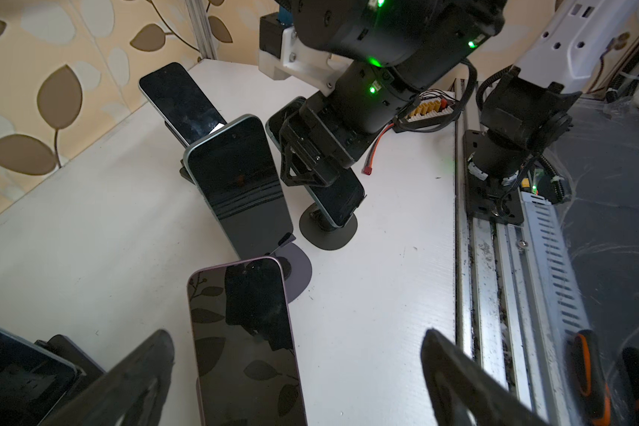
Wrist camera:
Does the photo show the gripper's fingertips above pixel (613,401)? Yes
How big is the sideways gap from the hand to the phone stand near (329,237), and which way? 0.045 m to the right
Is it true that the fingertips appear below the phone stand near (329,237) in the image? Yes
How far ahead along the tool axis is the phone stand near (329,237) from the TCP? Approximately 0.232 m
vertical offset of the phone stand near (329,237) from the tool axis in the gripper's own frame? 0.118 m down
